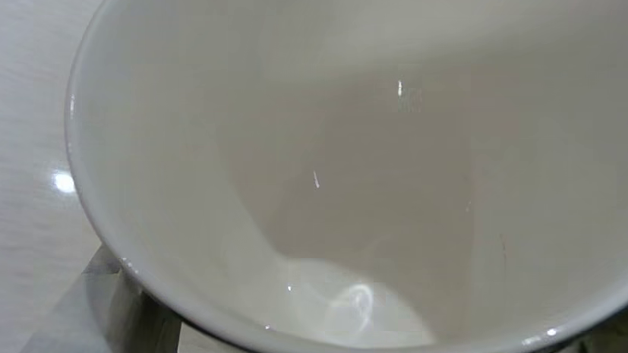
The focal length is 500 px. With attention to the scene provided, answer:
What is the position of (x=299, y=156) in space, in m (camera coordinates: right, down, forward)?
(-0.004, -0.006, 0.152)

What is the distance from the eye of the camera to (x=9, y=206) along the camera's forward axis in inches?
10.74

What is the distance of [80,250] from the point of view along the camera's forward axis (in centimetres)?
25.0

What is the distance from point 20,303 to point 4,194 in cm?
7.0

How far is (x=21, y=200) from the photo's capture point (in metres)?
0.274

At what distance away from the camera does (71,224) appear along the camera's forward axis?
0.260 metres

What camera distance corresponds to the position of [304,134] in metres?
0.152

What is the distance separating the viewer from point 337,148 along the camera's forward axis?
0.154 m

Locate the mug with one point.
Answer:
(400, 146)

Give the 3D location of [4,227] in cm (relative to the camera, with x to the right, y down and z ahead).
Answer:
(-16.3, 2.7, 26.6)

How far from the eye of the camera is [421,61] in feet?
0.427

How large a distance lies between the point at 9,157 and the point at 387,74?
25.0cm

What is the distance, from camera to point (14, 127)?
30.4 centimetres
